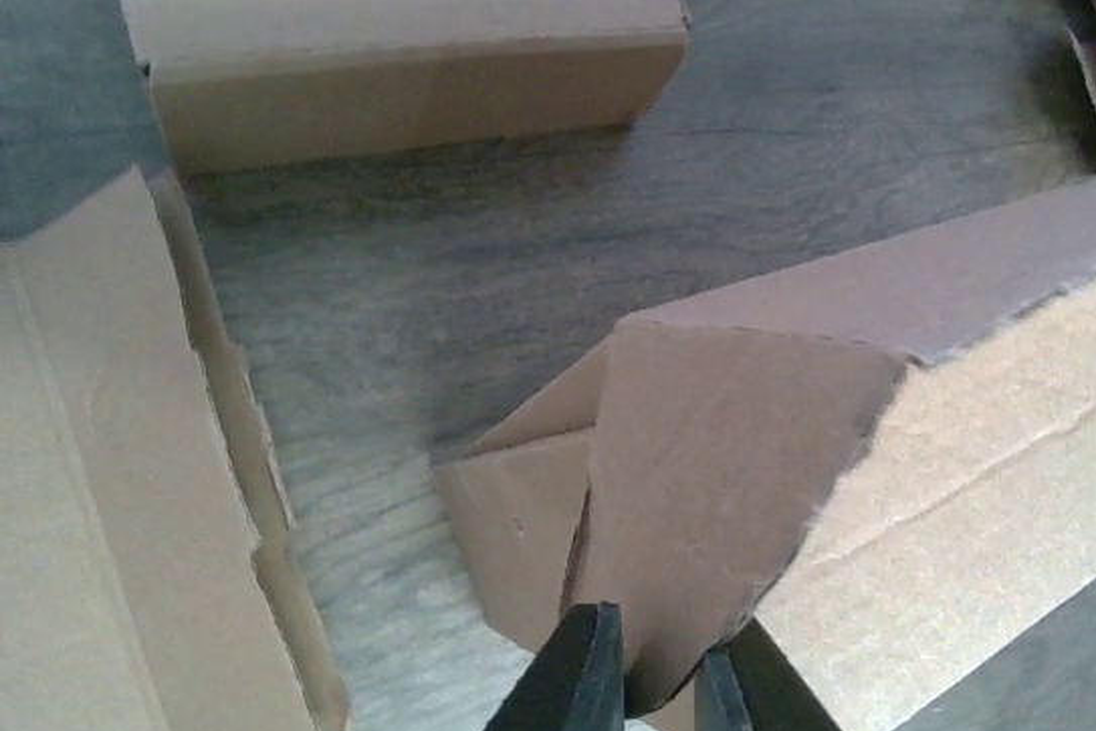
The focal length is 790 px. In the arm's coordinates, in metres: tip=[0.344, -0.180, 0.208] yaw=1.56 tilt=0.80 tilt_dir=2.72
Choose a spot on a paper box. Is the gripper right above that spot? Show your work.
Paper box: pixel (792, 459)
Going straight down, the gripper lands at: (659, 648)
Offset right in the picture ≈ 0.003 m
Offset up in the picture ≈ 0.019 m
Picture right, in the arm's axes = (cos(yaw), sin(yaw)) = (cos(1.56), sin(1.56)) = (0.011, 1.000)
Picture up, in the arm's axes = (-sin(yaw), cos(yaw)) = (-1.000, 0.011)
Move = offset right × picture right + offset up × picture up = 0.003 × (0.011, 1.000) + 0.019 × (-1.000, 0.011) = (-0.019, 0.003) m
Goal = tip + move = (0.344, -0.180) + (-0.019, 0.003) = (0.325, -0.177) m
Distance to move = √((-0.019)² + 0.003²) = 0.019 m
Lined up (within 0.02 m)? 0.019 < 0.02, so yes
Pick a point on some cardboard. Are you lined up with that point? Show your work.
Cardboard: pixel (168, 675)
Going straight down, the gripper lands at: (659, 648)
Offset right in the picture ≈ -0.076 m
Offset up in the picture ≈ -0.017 m
Picture right, in the arm's axes = (cos(yaw), sin(yaw)) = (cos(1.56), sin(1.56)) = (0.011, 1.000)
Picture up, in the arm's axes = (-sin(yaw), cos(yaw)) = (-1.000, 0.011)
Move = offset right × picture right + offset up × picture up = -0.076 × (0.011, 1.000) + (-0.017) × (-1.000, 0.011) = (0.016, -0.076) m
Goal = tip + move = (0.344, -0.180) + (0.016, -0.076) = (0.360, -0.256) m
Distance to move = √(0.016² + (-0.076)²) = 0.078 m
Lined up (within 0.02 m)? 0.078 ≥ 0.02, so no
